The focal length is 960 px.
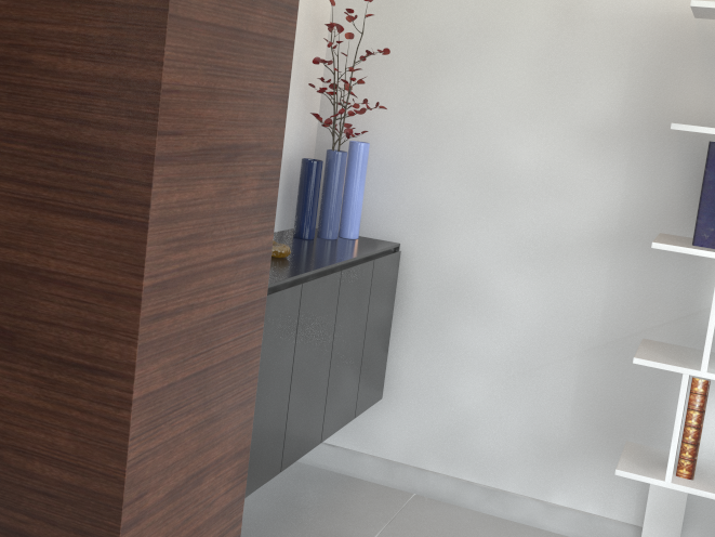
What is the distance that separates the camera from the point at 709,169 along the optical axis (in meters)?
2.85

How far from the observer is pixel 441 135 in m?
3.38

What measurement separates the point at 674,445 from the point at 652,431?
33 cm

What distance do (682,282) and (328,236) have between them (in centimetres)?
120

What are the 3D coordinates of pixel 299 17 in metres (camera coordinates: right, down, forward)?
(-0.20, -0.86, 3.25)

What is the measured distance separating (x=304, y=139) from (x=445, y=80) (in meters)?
0.55

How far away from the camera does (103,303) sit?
1914 mm

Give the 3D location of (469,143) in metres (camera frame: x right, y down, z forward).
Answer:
(0.40, -0.44, 3.35)

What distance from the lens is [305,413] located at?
2.88 m

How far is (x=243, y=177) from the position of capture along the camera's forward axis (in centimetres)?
217

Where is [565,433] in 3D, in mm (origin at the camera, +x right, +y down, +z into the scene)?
(722, 572, 3355)

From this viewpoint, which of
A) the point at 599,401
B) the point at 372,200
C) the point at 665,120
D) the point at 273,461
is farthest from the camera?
the point at 372,200

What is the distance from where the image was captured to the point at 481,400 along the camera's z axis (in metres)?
3.45

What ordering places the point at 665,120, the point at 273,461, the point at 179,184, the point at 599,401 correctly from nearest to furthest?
the point at 179,184
the point at 273,461
the point at 665,120
the point at 599,401

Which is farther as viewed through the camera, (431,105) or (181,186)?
(431,105)

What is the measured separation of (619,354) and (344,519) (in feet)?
3.57

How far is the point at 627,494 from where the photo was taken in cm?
330

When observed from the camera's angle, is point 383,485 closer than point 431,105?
No

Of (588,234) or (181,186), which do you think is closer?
(181,186)

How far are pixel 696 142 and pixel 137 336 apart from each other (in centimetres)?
200

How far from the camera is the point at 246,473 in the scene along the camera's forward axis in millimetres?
2479

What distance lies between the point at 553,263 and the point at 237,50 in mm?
1624

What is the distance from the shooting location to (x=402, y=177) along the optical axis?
136 inches
